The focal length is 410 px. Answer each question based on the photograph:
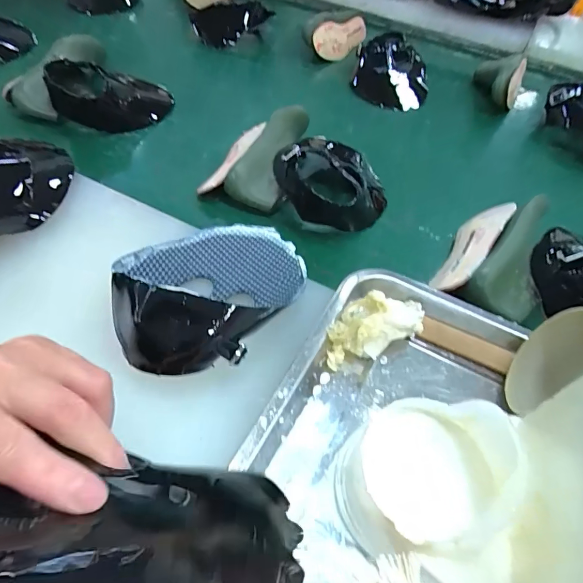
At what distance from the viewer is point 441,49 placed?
0.884m

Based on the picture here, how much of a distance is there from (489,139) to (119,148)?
585 mm

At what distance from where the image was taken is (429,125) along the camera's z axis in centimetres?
67.5

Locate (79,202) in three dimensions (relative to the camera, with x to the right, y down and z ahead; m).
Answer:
(-0.227, -0.095, 0.437)

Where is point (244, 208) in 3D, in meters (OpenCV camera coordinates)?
(-0.061, -0.108, 0.528)

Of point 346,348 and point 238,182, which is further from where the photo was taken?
point 238,182

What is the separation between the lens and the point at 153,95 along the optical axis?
2.294 ft

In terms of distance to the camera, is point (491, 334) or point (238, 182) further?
point (238, 182)

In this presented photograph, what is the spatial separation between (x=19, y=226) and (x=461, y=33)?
91.2 centimetres

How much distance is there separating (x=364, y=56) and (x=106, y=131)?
1.536 ft

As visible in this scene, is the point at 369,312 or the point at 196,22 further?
the point at 196,22

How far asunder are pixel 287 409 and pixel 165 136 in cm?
50.9

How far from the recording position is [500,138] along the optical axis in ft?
2.221

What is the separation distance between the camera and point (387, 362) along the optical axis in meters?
0.346

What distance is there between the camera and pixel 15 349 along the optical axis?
0.197 metres

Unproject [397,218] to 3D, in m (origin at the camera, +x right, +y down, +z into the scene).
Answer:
(0.140, -0.097, 0.539)

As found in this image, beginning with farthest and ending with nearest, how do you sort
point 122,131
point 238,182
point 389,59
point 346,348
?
point 389,59 > point 122,131 > point 238,182 > point 346,348

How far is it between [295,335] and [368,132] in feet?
1.482

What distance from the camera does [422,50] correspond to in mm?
895

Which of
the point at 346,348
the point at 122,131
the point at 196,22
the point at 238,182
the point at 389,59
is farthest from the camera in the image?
the point at 196,22

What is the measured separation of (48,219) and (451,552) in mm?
444

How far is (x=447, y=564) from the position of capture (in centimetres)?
21.7

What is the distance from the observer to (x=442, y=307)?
0.369 meters
